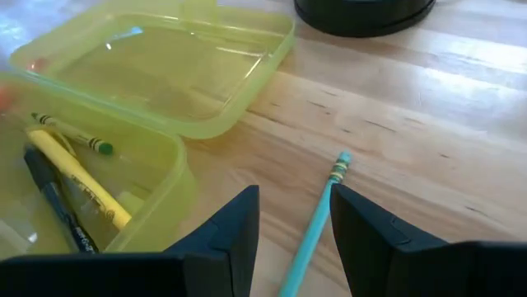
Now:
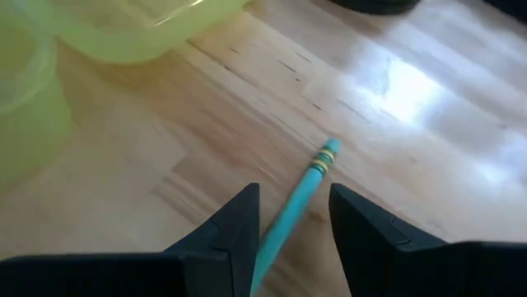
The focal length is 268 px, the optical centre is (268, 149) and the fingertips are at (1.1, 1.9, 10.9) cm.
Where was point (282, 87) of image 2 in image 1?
[315, 122]
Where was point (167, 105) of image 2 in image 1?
[238, 158]
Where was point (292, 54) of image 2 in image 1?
[321, 93]
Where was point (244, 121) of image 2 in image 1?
[291, 156]
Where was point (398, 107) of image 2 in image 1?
[422, 111]
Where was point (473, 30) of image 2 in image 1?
[497, 12]
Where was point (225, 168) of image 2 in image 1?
[283, 195]
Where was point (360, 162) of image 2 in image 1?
[391, 168]
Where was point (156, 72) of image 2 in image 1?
[228, 137]
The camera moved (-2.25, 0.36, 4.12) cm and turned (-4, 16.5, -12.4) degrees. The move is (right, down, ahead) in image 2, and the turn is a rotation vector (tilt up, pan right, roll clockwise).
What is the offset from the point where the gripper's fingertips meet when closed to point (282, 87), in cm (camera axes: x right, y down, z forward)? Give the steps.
Same point in image 1: (315, 122)
Lens distortion: small
With the camera's turn undone = (315, 122) rotated by (4, -16.5, 12.4) degrees = (245, 106)
Disparity in x = 245 - 282 = -37 px
Pixels from centre = 245 - 268 = -23 px
Depth = (focal length · move right - pixels from centre · move ahead) / disparity = (268 · (-2.25) - (-23) · 4.12) / (-37) = (-603 - (-94.76)) / (-37) = -508.24 / (-37) = 13.7 cm
Right of the camera = (x - centre x) · depth / focal length = (282 - 268) · 13.7 / 268 = 0.7 cm
Down from the camera = (y - centre y) · depth / focal length = (87 - 149) · 13.7 / 268 = -3.2 cm
From the fingertips = (right, down, depth) - fingertips = (0.7, -3.2, 13.7) - (1.1, 1.9, 10.9) = (-0.4, -5.1, 2.8) cm
Between the fingers? no
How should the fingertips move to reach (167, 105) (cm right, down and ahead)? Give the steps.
Same point in image 1: (238, 158)
Lens distortion: small
With the camera's turn undone = (238, 158) rotated by (4, -16.5, 12.4) degrees = (156, 123)
Disparity in y = 123 - 105 = 18 px
Pixels from centre = 123 - 149 = -26 px
Depth = (focal length · move down - pixels from centre · move ahead) / disparity = (268 · 0.36 - (-26) · 4.12) / 18 = (96.48 - (-107.12)) / 18 = 203.6 / 18 = 11.3 cm
Right of the camera = (x - centre x) · depth / focal length = (167 - 268) · 11.3 / 268 = -4.3 cm
Down from the camera = (y - centre y) · depth / focal length = (105 - 149) · 11.3 / 268 = -1.9 cm
From the fingertips = (right, down, depth) - fingertips = (-4.3, -1.9, 11.3) - (1.1, 1.9, 10.9) = (-5.4, -3.8, 0.4) cm
Between the fingers? no
